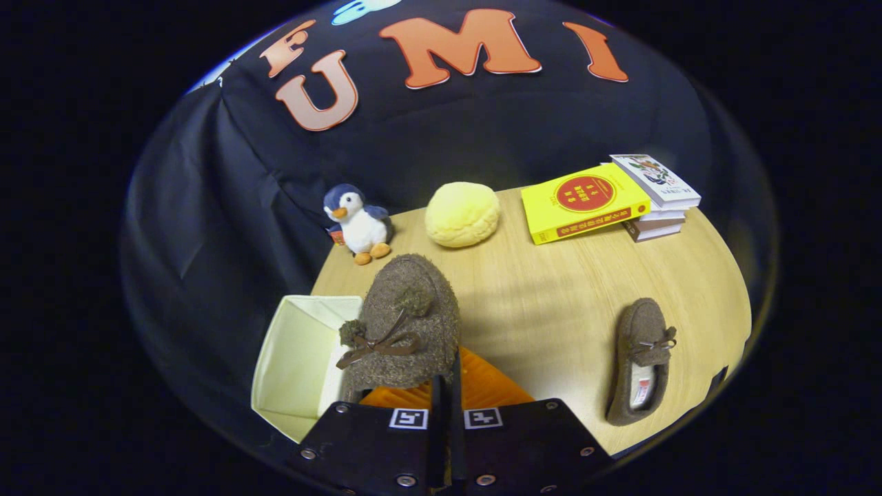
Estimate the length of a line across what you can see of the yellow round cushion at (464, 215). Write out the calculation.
Real size ~ 15.8 cm
Edges: (424, 215), (500, 215)
Size in pixels = 500 - 424 = 76 px
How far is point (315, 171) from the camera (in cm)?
71.1
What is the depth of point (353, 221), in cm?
51.7
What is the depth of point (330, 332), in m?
0.395
